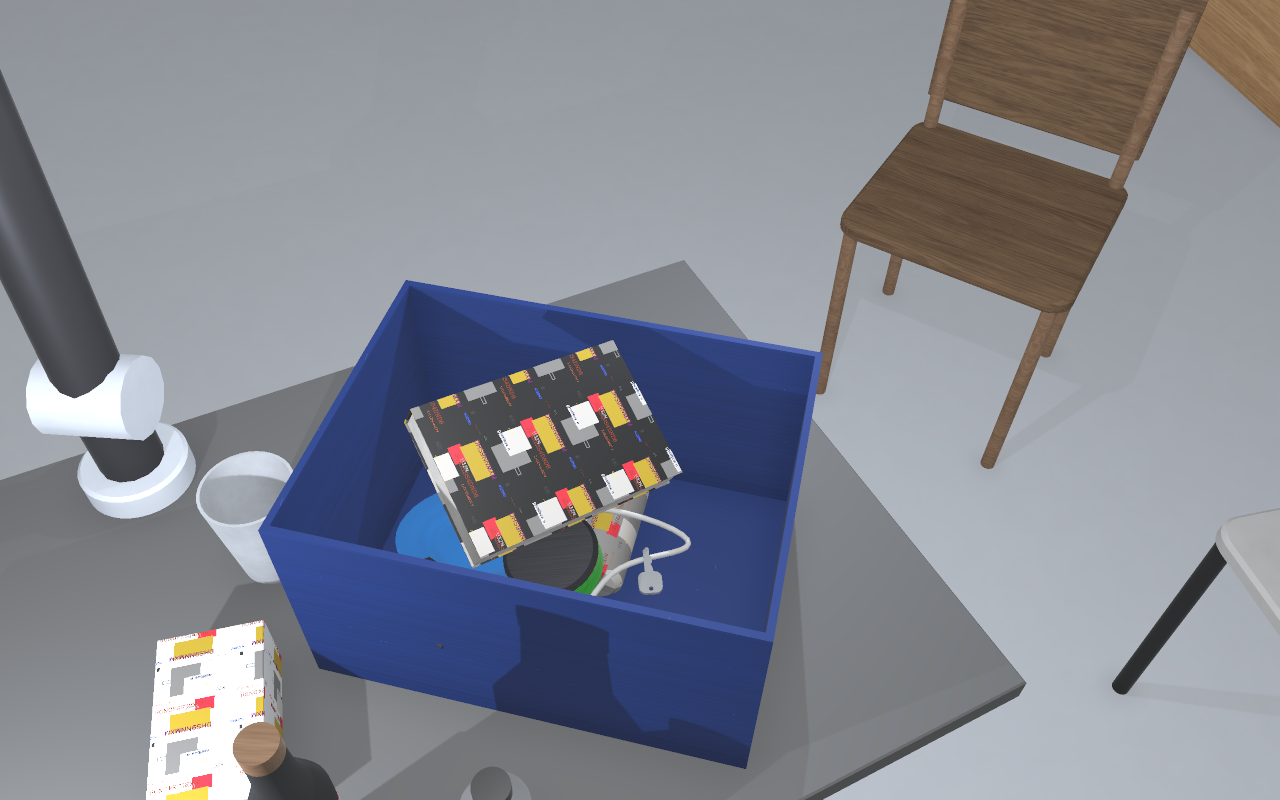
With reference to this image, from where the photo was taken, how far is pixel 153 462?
42.30 inches

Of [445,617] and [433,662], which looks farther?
[433,662]

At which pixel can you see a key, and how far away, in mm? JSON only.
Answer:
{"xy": [649, 577], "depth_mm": 919}

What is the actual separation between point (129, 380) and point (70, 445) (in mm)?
1353

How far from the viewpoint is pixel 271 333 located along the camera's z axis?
2.377 metres

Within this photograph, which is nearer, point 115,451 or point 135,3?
point 115,451

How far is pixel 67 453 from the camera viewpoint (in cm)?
213.5

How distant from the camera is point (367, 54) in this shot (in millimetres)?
3196

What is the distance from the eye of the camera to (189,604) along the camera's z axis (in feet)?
3.325

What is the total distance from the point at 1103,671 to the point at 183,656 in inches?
60.90

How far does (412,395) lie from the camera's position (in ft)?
3.475

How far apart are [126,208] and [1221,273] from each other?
2.738m

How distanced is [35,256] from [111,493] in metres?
0.283

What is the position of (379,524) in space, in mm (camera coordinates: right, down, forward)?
(-257, 123, 1035)

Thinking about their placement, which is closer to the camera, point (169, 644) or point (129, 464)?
point (169, 644)

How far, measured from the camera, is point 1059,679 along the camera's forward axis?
71.92 inches

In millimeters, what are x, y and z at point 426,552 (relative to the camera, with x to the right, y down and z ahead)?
(-201, 144, 989)

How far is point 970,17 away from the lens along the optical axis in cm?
197.3
